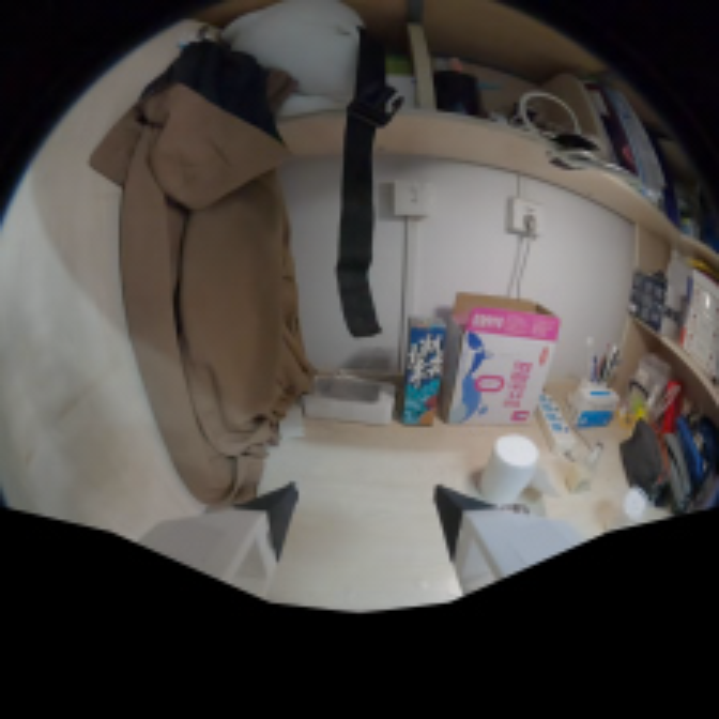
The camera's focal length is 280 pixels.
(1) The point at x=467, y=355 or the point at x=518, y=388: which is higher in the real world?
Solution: The point at x=467, y=355 is higher.
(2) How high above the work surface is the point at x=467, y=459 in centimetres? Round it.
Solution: Its height is 0 cm.
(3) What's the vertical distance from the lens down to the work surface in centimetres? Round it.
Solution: It's 41 cm up.
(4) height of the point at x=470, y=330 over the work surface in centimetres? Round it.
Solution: It's 23 cm up.
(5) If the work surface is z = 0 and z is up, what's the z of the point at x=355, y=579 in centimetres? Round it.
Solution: It's 0 cm up.
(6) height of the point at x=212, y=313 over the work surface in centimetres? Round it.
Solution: Its height is 32 cm.
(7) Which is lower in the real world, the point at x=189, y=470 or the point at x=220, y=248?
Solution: It's the point at x=189, y=470.
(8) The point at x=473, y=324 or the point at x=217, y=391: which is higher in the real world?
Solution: The point at x=473, y=324 is higher.
